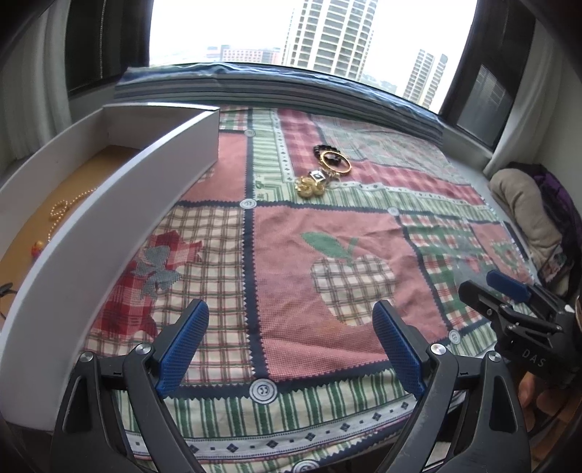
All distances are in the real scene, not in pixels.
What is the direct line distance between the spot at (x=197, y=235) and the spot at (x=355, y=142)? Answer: 45.9 cm.
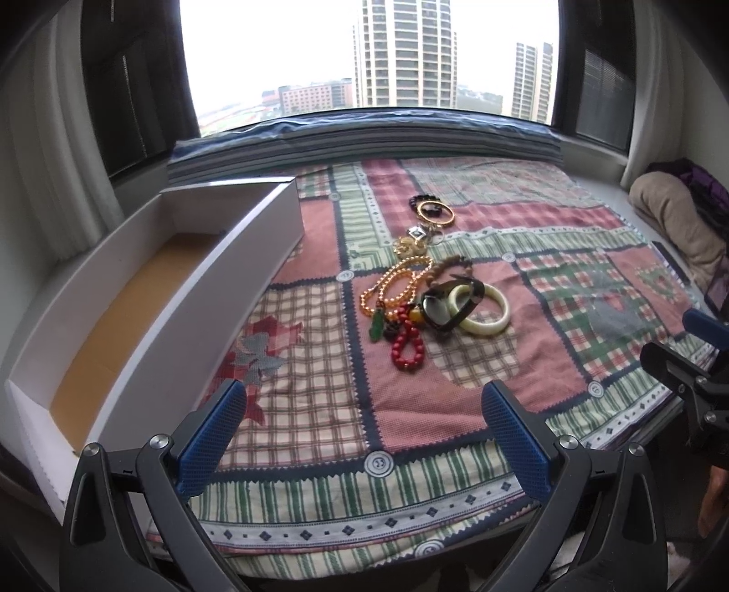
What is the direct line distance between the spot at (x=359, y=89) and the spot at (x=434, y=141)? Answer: 29.4 cm.
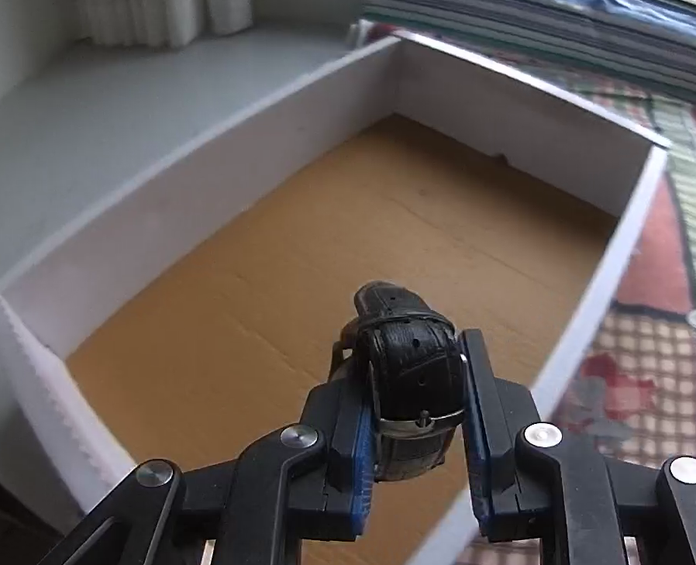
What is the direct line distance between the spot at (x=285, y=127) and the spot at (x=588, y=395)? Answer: 34.0 cm.
